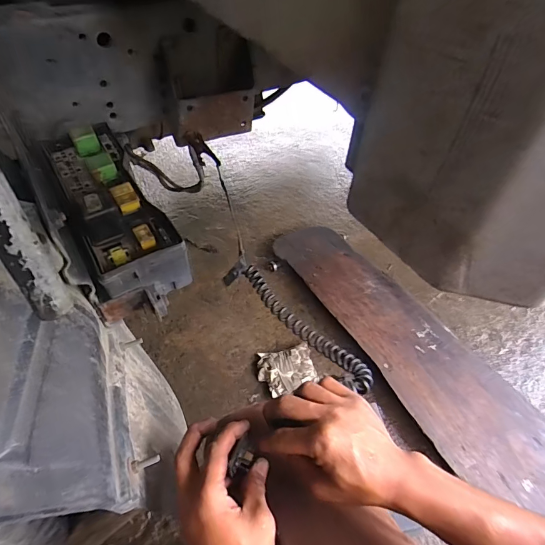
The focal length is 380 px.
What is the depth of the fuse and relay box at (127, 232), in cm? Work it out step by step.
Opposite edges: (90, 127), (165, 314)
Real size ≈ 22.2 cm
Size in pixels = sqrt((165 - 90)^2 + (314 - 127)^2) = 201 px
Distance = focal length * real size / size in pixels = 380 * 22.2 / 201 = 42.0 cm
